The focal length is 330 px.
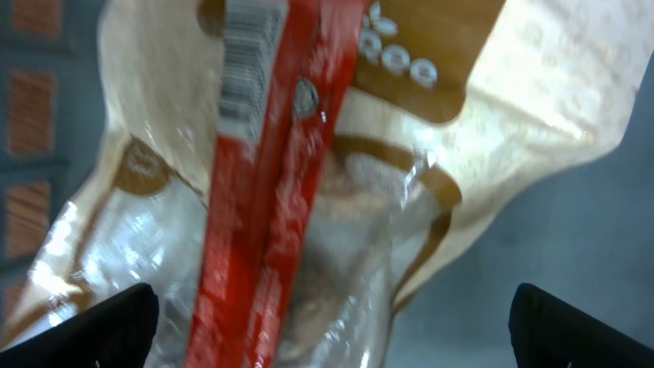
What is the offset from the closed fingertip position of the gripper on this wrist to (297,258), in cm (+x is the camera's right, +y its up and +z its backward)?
(-0.7, 1.5, 1.0)

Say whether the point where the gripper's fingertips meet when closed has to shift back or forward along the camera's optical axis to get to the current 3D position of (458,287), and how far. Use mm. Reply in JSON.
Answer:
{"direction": "forward", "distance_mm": 22}

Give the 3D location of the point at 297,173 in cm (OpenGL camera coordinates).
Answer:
(-0.7, 0.3, -7.9)

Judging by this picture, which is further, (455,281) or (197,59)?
(455,281)

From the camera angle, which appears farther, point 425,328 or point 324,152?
point 425,328

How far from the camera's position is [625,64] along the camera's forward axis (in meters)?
0.086

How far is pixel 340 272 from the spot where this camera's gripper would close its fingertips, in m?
0.010

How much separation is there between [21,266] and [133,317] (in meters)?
0.067

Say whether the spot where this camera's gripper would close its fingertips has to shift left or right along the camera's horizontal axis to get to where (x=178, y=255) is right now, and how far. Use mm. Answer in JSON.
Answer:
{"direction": "left", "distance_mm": 51}

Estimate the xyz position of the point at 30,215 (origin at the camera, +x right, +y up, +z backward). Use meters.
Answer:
(-0.100, -0.010, -0.111)

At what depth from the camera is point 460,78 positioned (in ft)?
0.262

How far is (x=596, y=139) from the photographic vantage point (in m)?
0.084

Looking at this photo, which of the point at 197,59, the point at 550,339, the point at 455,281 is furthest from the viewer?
the point at 455,281

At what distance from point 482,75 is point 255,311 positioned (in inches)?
3.35

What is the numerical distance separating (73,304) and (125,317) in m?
0.066

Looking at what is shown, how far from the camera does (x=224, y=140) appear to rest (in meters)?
0.080

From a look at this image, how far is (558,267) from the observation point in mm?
111

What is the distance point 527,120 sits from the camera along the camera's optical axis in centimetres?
8.2

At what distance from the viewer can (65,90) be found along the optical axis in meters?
0.106

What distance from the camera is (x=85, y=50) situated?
0.345 feet

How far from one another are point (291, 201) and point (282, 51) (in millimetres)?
34

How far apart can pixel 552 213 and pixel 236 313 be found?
10.2cm

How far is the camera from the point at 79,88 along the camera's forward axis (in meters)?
0.108

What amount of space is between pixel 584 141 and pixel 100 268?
0.522ft

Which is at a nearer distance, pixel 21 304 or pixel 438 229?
pixel 438 229

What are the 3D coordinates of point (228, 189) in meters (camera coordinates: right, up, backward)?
(-0.025, -0.001, -0.082)

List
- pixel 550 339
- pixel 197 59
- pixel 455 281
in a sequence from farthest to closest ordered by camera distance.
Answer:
pixel 455 281 → pixel 197 59 → pixel 550 339
